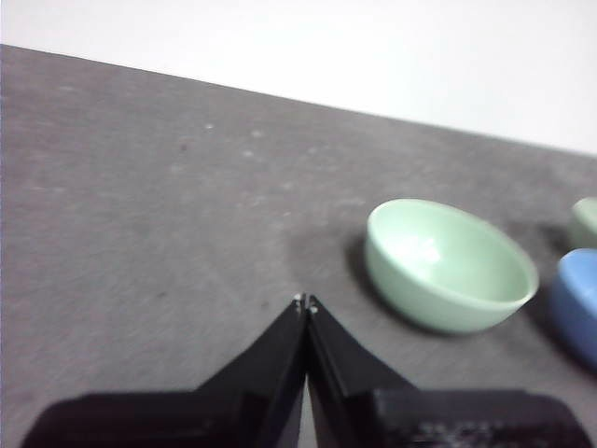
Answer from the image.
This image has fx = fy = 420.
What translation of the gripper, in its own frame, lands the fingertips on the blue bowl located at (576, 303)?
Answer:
213 millimeters right, then 106 millimeters down, then 189 millimeters forward
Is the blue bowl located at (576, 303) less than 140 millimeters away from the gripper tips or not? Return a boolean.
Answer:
False
